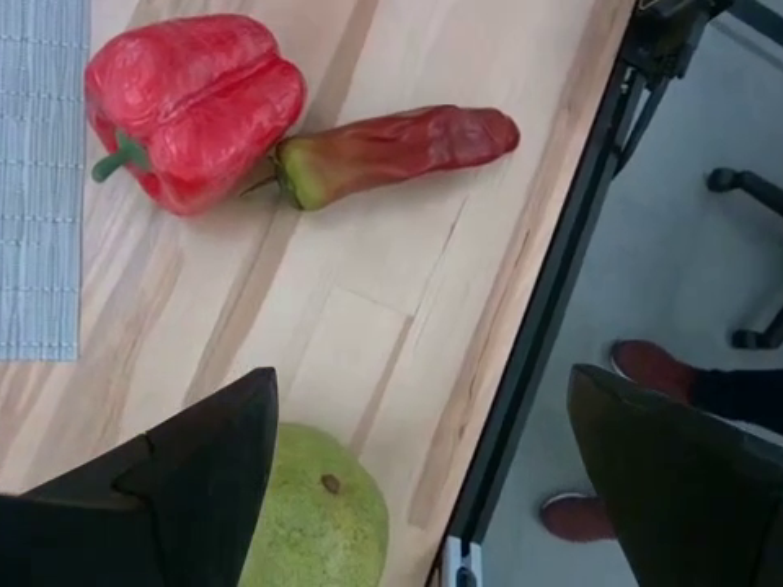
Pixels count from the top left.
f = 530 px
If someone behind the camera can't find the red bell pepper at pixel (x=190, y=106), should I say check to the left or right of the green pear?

left

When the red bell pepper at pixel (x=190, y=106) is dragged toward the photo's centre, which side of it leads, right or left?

right

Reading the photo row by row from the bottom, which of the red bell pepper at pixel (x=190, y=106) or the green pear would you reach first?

the green pear

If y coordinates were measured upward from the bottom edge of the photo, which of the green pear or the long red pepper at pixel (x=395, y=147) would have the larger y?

the long red pepper

